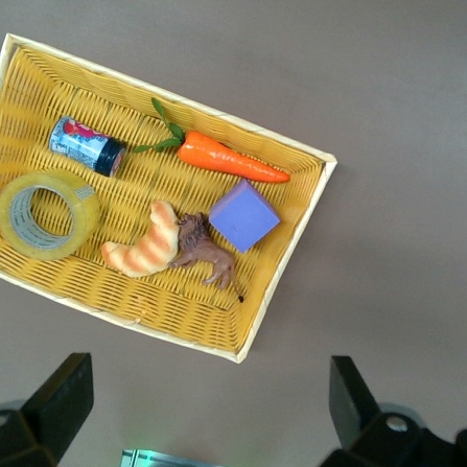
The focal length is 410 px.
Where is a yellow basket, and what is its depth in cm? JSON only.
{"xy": [45, 85], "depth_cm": 49.5}
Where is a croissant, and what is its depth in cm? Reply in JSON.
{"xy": [154, 250], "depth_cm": 52.2}
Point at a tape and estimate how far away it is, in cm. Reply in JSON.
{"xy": [20, 229], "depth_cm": 50.9}
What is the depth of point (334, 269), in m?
0.568
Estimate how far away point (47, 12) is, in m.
0.492
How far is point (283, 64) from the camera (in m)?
0.505
